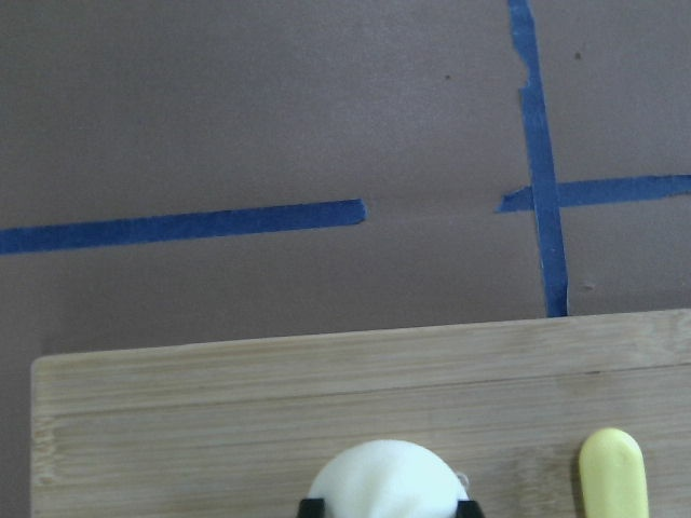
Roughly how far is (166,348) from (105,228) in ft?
0.18

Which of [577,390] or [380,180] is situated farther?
[380,180]

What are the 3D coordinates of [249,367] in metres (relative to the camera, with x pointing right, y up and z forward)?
(-0.033, -0.038, 0.171)

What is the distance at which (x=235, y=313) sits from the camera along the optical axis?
188 mm

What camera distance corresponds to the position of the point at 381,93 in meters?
0.20

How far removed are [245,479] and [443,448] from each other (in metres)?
0.07

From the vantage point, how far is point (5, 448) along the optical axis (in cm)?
18.0

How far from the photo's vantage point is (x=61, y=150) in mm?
193

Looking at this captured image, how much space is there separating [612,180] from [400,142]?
86 millimetres

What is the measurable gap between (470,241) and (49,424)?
16.3cm

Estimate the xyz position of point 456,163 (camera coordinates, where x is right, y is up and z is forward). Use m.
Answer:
(0.043, 0.037, 0.198)

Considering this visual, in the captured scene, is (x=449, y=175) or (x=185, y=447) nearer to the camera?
(x=185, y=447)

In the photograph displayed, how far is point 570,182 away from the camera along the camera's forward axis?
0.20 m

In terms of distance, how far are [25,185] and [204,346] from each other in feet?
0.32

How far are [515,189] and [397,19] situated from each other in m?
0.08

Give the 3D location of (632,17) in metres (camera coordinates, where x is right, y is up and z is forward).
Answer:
(0.119, 0.100, 0.208)

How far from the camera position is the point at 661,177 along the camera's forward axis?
20.0cm

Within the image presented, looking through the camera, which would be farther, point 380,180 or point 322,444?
point 380,180

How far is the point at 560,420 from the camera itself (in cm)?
17.1

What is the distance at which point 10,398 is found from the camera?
182 mm

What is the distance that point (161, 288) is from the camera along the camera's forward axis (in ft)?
0.62
